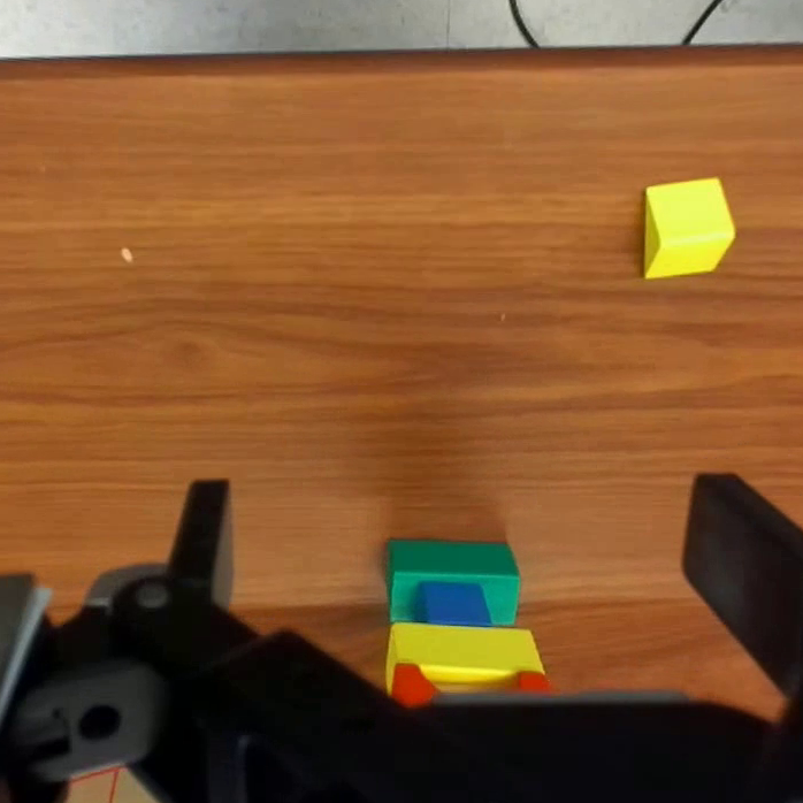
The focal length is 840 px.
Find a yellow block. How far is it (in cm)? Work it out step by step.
Pixel: (686, 209)
Opposite edges: (680, 183), (692, 273)
Apparent size = √((692 - 680)² + (273 - 183)²) = 91 px
Physical size ≈ 3.8 cm
Distance from the camera = focal length × physical size / apparent size = 840 × 3.8 / 91 = 35.1 cm
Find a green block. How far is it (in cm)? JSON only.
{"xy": [426, 560], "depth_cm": 40.5}
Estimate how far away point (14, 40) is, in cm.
100.7
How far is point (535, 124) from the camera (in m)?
0.344
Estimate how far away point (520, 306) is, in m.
0.374
